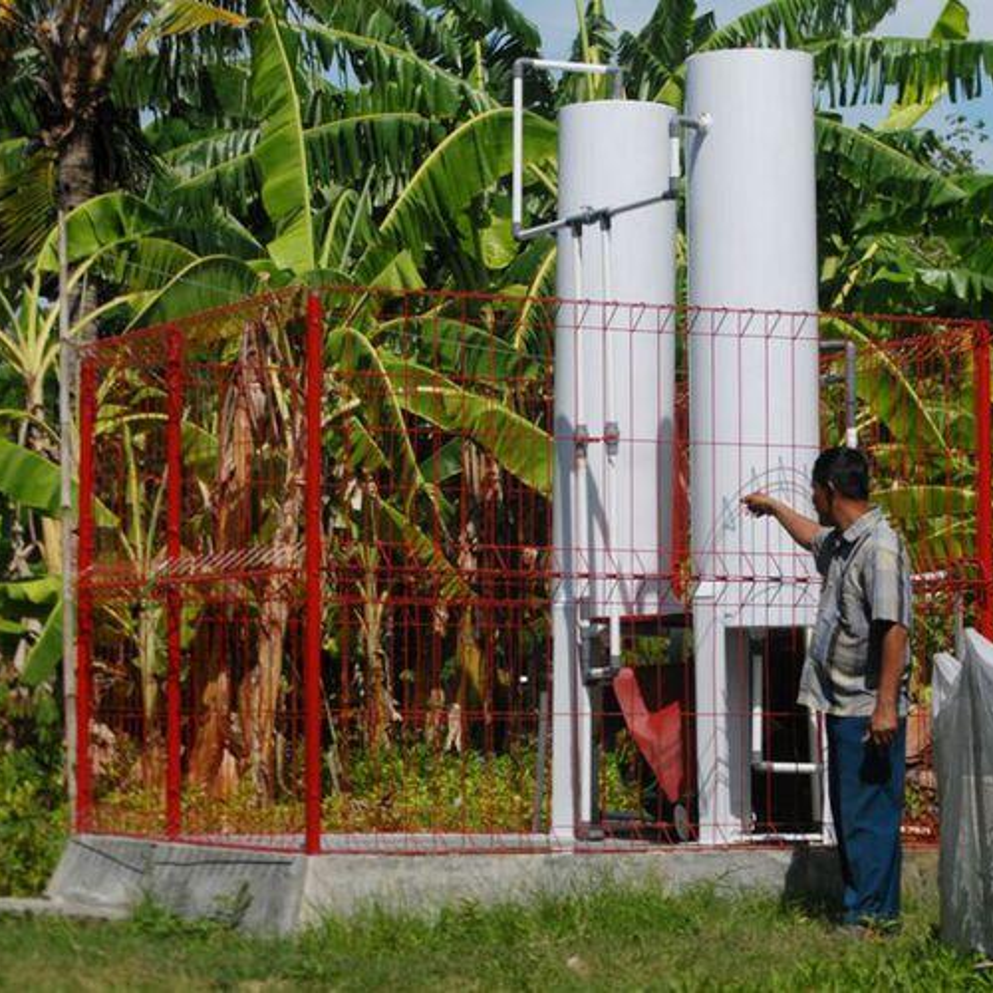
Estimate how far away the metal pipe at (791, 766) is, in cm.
972.7
